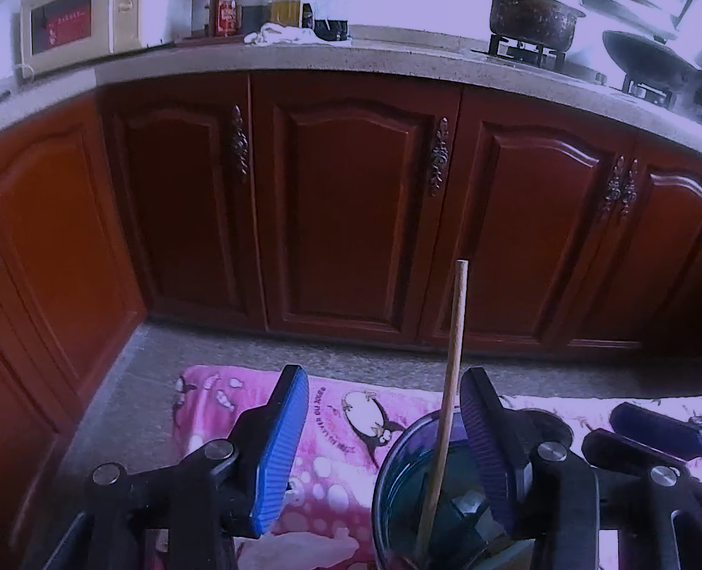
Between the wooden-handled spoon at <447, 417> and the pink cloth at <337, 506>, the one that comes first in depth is the wooden-handled spoon.
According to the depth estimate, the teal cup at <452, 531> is 20.2 centimeters from the camera.
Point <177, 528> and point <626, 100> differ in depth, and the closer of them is point <177, 528>.
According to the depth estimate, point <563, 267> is 84.9 centimeters from the camera.
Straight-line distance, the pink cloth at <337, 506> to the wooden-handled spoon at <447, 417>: 13.9 centimeters.
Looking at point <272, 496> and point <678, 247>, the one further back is point <678, 247>.
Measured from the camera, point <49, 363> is 66.2 centimeters away.
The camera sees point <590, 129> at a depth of 64.0 centimeters.
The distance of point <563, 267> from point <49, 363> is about 121.0 centimeters.
